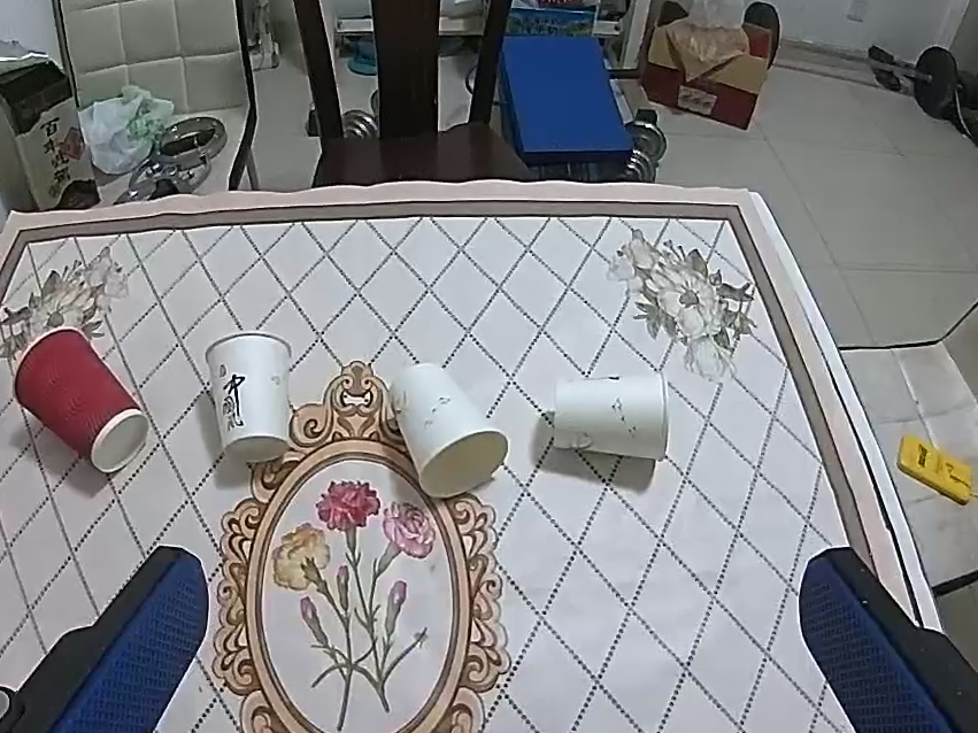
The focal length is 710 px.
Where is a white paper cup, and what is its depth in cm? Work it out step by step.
Position in the image: (454, 448)
Edge pixels: (427, 365), (474, 487)
Apparent size = √((474 - 427)² + (487 - 365)²) = 131 px
Physical size ≈ 10.2 cm
Depth = focal length · physical size / apparent size = 710 · 10.2 / 131 = 55.3 cm
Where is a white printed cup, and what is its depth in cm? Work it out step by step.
Position in the image: (251, 364)
Edge pixels: (248, 332), (248, 463)
Apparent size = 463 - 332 = 131 px
Physical size ≈ 10.4 cm
Depth = focal length · physical size / apparent size = 710 · 10.4 / 131 = 56.4 cm
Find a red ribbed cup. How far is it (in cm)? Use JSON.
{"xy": [71, 391], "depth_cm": 49.6}
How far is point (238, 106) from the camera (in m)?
1.355
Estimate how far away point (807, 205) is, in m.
2.005
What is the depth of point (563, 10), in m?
1.945
